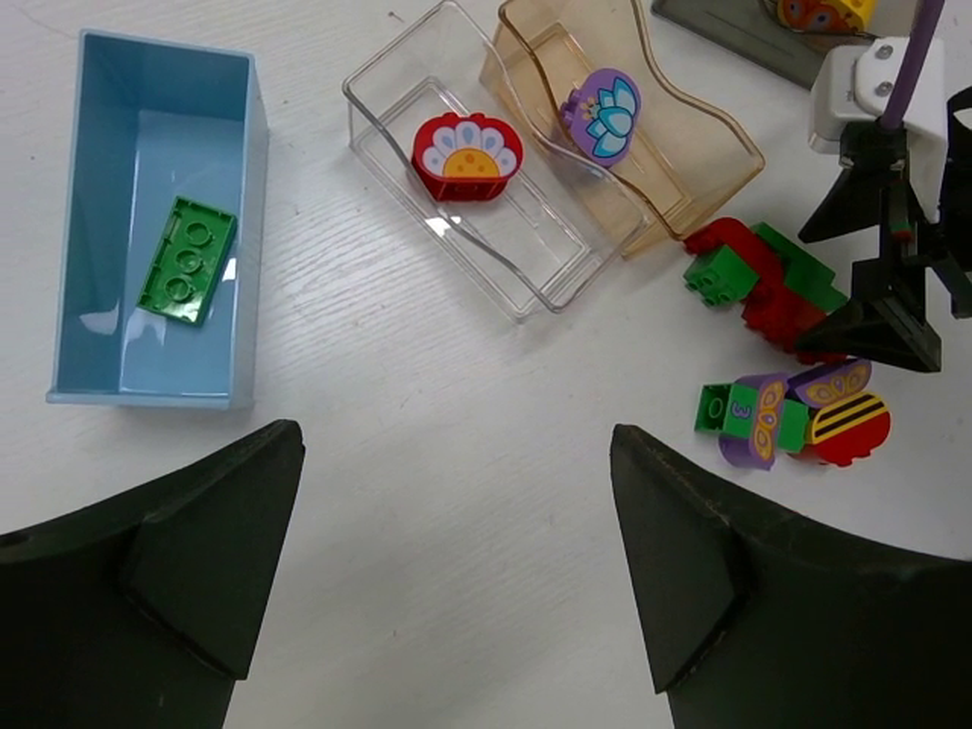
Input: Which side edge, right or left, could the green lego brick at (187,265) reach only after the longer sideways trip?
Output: right
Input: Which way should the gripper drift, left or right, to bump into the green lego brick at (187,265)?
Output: left
